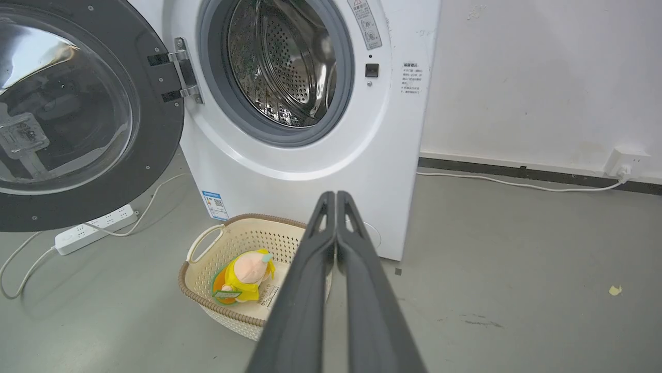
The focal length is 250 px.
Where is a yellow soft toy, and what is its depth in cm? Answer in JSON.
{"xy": [240, 277], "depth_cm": 51.9}
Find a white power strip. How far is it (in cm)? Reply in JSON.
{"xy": [76, 237], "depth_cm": 79.5}
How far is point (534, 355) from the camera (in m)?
0.477
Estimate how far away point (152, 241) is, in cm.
80.7
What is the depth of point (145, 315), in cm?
59.6
